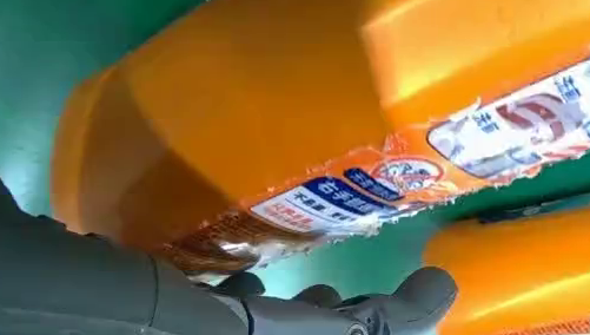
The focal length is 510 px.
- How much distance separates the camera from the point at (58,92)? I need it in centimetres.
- The depth is 20 centimetres.
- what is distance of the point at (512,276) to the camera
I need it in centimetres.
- 24 centimetres, roughly.
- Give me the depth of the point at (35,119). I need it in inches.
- Looks like 9 inches.
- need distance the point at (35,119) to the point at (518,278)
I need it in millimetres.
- Looks like 229 millimetres.
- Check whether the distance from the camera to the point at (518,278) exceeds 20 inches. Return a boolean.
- false
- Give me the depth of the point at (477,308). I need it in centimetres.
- Roughly 25 centimetres from the viewpoint.
